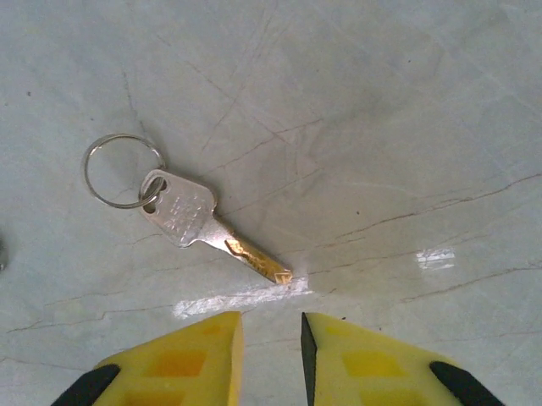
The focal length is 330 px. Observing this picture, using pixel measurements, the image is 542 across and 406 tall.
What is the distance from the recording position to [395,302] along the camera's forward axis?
0.101 meters

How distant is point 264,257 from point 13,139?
3.49 inches

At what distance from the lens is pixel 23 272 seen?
125 mm

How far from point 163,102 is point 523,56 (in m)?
0.088

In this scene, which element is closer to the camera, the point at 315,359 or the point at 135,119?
the point at 315,359

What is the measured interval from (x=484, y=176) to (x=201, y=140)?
0.246 feet

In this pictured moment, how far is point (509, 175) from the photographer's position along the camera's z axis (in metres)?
0.082

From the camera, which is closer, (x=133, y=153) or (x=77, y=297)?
(x=133, y=153)

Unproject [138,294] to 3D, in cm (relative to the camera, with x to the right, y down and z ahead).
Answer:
(-4.6, 3.2, 11.8)

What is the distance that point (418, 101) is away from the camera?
0.264 ft

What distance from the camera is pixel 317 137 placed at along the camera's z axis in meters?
0.088

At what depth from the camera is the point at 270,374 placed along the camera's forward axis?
4.72 inches

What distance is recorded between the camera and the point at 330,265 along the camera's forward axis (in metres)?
0.100

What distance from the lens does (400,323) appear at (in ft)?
0.337

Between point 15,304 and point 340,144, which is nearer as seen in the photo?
point 340,144

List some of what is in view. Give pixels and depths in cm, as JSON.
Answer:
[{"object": "small silvery metal key", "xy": [190, 222], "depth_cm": 10.3}, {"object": "pale marbled table", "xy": [406, 101], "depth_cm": 8.1}]

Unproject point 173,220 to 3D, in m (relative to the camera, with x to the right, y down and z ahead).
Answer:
(-0.029, 0.005, 0.104)

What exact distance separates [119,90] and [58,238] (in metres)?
0.059
